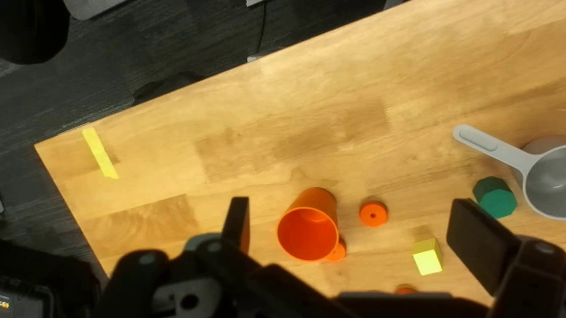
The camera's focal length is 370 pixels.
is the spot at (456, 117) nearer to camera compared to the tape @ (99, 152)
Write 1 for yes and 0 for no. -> 1
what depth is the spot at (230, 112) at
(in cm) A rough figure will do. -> 51 cm
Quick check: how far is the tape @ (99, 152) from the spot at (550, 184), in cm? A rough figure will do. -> 62 cm
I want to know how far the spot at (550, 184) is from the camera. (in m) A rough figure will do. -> 0.45 m
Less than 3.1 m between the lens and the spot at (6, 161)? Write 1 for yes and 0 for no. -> 1
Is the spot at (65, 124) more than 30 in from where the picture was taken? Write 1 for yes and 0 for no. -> 1
